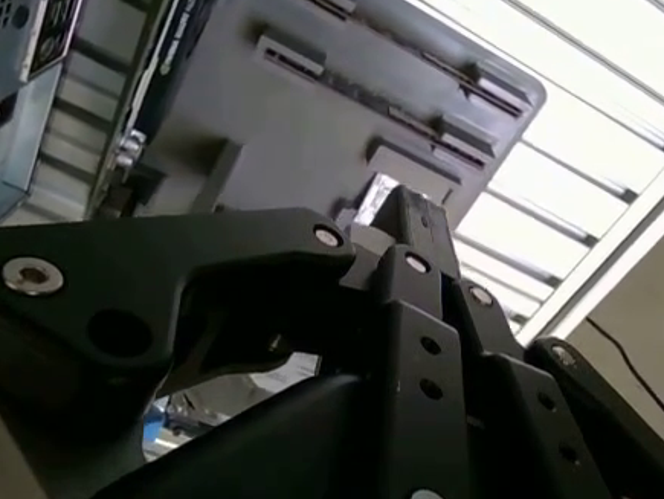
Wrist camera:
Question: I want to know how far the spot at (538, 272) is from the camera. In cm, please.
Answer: 41.1

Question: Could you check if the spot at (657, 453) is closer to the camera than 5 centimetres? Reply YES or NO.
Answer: NO.

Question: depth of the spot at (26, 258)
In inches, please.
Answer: 3.0

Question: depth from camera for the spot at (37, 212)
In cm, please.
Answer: 40.8

